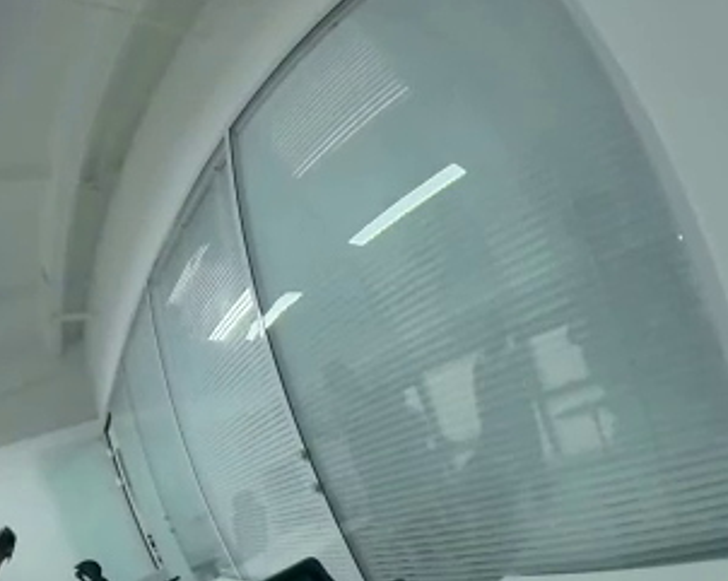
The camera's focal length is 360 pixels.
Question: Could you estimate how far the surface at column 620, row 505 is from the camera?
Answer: Somewhere near 43.3 cm.

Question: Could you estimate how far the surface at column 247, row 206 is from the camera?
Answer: Somewhere near 131.5 cm.

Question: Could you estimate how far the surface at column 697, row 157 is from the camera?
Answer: Somewhere near 41.3 cm.

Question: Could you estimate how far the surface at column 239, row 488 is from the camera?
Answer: Somewhere near 139.0 cm.

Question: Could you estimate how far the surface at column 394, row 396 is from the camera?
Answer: Somewhere near 81.5 cm.

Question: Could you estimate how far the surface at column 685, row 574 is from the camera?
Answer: Somewhere near 28.3 cm.

